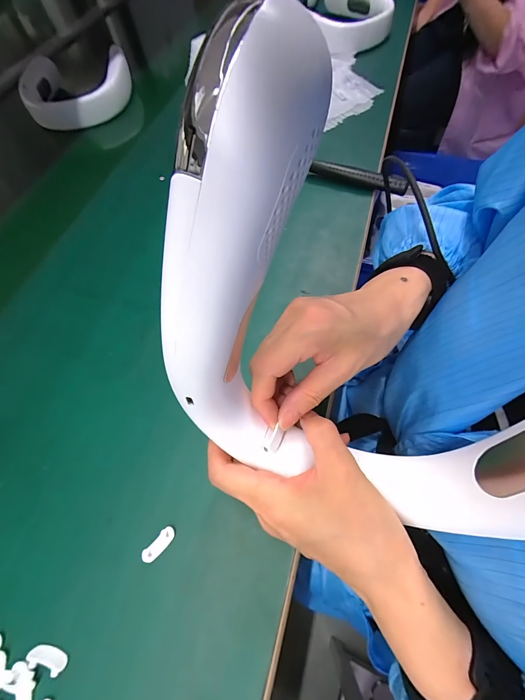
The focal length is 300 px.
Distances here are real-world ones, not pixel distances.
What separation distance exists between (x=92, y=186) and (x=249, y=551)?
71.4cm

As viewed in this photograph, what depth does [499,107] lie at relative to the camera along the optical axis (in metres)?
0.961

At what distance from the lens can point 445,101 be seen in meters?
0.933

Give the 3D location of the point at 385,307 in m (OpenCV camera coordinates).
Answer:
(0.083, -0.028, 0.203)

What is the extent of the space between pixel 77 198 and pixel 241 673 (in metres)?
0.786

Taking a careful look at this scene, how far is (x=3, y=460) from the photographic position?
10.45 inches

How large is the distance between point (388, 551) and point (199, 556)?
0.477ft

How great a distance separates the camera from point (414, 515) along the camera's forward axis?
0.584 ft

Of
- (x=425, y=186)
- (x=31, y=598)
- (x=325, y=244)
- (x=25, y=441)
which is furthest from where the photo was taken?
(x=425, y=186)

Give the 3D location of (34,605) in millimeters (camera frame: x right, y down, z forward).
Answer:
(-167, 187, 220)

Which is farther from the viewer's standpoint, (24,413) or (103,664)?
(24,413)

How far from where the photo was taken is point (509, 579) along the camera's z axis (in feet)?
0.475

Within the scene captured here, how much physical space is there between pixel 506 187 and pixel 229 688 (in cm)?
36.5

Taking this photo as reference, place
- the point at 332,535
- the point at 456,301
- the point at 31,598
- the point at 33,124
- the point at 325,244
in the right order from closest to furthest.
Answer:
the point at 332,535 < the point at 456,301 < the point at 31,598 < the point at 325,244 < the point at 33,124

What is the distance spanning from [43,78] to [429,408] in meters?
0.842

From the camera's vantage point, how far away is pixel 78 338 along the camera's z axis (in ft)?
0.998

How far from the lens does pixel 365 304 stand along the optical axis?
0.656ft

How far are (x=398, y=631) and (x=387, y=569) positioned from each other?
3.5cm

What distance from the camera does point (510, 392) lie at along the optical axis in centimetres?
15.7

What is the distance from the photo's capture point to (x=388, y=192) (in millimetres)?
392

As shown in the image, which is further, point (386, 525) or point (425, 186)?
point (425, 186)

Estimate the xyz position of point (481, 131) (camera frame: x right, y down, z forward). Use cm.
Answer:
(74.3, -74.3, 102.4)

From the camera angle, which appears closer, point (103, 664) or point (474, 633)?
point (474, 633)
